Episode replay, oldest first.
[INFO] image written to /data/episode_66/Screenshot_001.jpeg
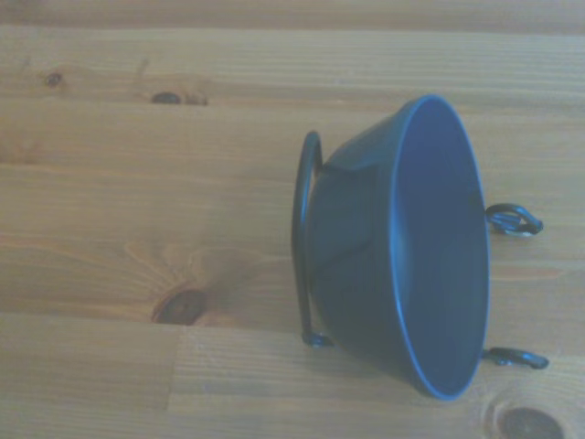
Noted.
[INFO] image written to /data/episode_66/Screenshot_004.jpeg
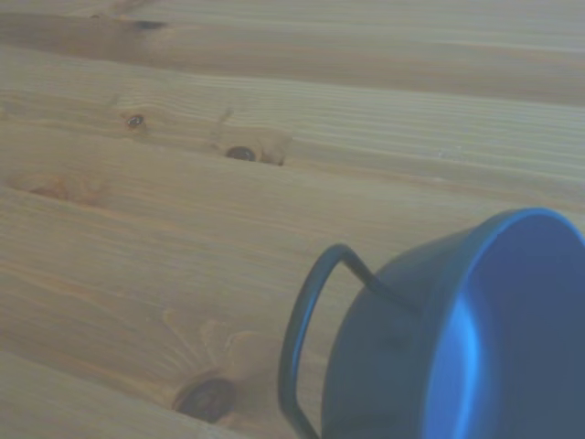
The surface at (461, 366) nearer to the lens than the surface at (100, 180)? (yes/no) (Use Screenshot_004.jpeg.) Yes
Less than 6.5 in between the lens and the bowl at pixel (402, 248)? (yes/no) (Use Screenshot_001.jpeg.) No
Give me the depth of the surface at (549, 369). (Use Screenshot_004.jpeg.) Roughly 8.8 in
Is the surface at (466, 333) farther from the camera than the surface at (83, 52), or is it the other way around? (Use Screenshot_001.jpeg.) The surface at (83, 52)
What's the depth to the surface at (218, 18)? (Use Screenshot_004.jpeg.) Roughly 14.7 in
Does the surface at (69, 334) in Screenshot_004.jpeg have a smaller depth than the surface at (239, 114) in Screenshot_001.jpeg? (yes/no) Yes
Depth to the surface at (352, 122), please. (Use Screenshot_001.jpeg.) Roughly 13.6 in
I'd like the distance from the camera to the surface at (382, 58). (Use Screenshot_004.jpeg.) Roughly 12.8 in
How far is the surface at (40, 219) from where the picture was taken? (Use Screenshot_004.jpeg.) Roughly 13.3 in
